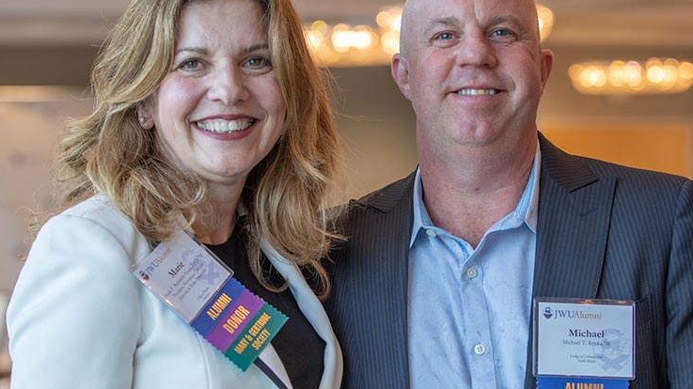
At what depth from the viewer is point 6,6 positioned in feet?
35.2

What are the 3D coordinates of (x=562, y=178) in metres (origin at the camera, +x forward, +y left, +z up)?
(2.11, -0.40, 0.03)

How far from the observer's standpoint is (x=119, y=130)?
191 centimetres

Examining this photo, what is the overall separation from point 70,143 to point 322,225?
20.3 inches

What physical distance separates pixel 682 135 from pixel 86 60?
22.6 feet

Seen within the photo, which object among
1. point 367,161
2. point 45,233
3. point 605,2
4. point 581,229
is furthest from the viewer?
point 367,161

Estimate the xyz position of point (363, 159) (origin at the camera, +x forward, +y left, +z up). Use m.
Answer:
(12.74, -0.19, 0.39)

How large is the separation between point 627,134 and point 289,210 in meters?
12.0

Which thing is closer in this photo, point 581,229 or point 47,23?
point 581,229

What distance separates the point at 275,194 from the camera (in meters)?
2.16

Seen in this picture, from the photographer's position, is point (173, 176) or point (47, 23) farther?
point (47, 23)

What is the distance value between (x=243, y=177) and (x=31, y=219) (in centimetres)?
38

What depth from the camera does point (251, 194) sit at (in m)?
2.18

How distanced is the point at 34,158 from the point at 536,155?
9776 mm

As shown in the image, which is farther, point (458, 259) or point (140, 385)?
point (458, 259)

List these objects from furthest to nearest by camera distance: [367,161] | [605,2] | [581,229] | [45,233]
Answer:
[367,161], [605,2], [581,229], [45,233]

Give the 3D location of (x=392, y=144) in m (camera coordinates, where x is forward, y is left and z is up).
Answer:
(12.89, -0.52, 0.56)

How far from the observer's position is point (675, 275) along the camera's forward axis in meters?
1.95

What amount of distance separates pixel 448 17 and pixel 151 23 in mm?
573

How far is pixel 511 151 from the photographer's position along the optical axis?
2.12 m

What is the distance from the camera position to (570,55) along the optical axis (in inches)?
513

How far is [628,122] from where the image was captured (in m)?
13.4

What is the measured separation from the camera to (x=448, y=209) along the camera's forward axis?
7.14 ft
